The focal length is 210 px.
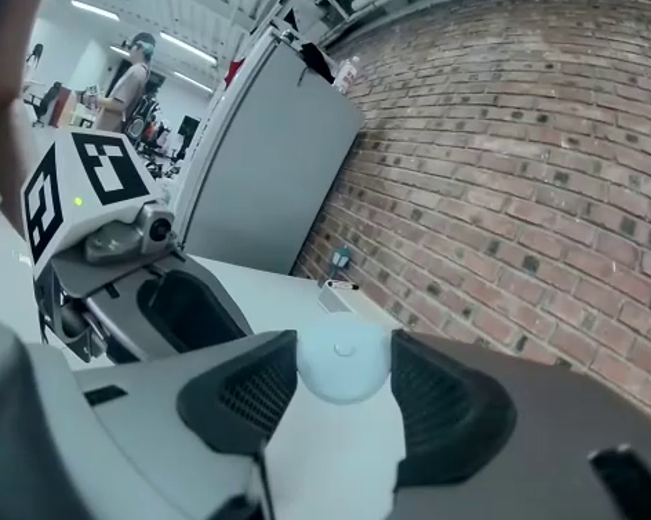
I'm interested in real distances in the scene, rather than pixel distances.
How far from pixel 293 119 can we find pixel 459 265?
754 millimetres

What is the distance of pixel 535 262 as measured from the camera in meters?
0.352

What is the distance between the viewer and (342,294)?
0.660 meters

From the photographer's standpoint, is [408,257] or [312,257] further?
[312,257]

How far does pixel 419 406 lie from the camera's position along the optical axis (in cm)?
8.0

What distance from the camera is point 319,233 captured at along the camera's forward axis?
101.7 centimetres

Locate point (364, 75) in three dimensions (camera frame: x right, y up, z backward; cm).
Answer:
(23.0, 116.0, -99.6)

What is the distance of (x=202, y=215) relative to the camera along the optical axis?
693mm

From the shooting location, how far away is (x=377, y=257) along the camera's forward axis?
0.725 m

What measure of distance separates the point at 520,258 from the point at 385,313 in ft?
1.363

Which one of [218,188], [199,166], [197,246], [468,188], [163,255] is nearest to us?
[163,255]

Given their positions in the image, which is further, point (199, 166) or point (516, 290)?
point (199, 166)

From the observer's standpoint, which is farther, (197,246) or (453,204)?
(197,246)

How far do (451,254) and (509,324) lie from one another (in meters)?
0.237

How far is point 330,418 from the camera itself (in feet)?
1.049

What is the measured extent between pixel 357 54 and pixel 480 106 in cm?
127.4

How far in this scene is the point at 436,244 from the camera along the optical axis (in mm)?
563

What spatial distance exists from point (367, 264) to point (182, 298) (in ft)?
2.164

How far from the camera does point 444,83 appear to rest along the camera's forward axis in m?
0.575

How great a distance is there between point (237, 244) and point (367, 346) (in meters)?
0.817

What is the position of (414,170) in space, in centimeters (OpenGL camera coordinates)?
(31.5, 31.5, -65.4)

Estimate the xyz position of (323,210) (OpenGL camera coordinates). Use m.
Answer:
(-0.012, 0.250, -1.032)

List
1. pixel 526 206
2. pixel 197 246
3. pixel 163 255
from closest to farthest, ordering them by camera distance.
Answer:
pixel 163 255 < pixel 526 206 < pixel 197 246
